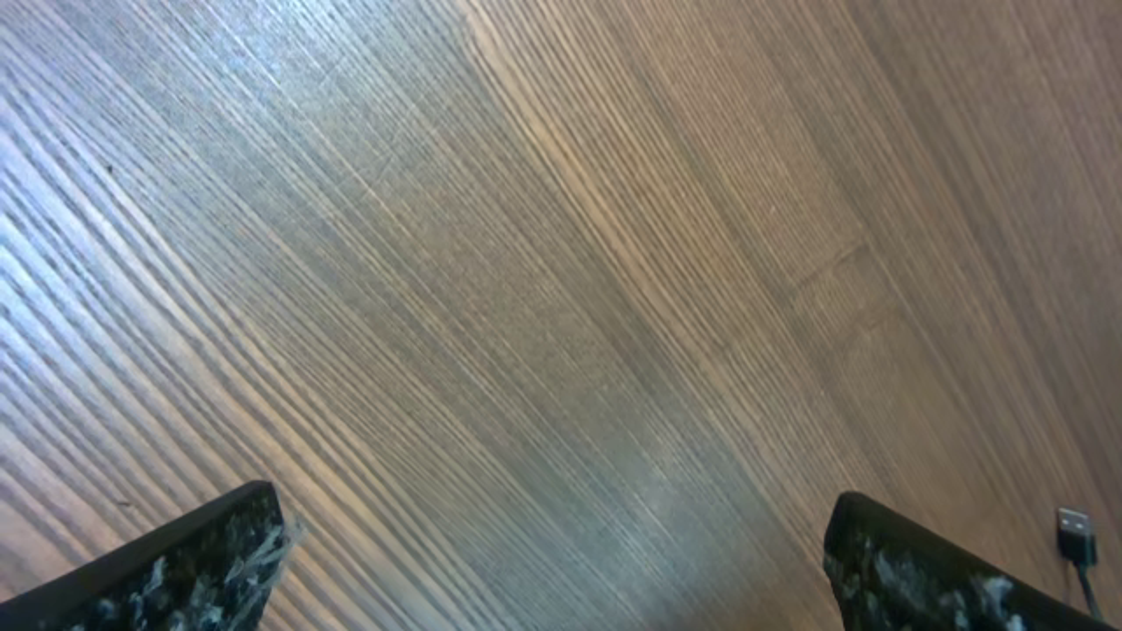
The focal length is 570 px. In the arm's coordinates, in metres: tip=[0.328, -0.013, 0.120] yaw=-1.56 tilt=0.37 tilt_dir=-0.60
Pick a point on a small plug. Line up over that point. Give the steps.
Small plug: at (1073, 523)
Spot straight below the gripper: (485, 351)
Error right in the picture ≈ 0.323 m
Error up in the picture ≈ -0.109 m
Picture right, in the arm's axes = (cos(yaw), sin(yaw)) = (cos(-1.56), sin(-1.56)) = (0.011, -1.000)
Picture up, in the arm's axes = (-sin(yaw), cos(yaw)) = (1.000, 0.011)
Move = error right * picture right + error up * picture up = 0.323 * (0.011, -1.000) + (-0.109) * (1.000, 0.011) = (-0.105, -0.324) m
Target = tip + move = (0.328, -0.013) + (-0.105, -0.324) = (0.223, -0.337) m
Distance to move = sqrt((-0.105)^2 + (-0.324)^2) = 0.341 m
Lined up before the move (within 0.02 m)? 0.341 >= 0.02, so no
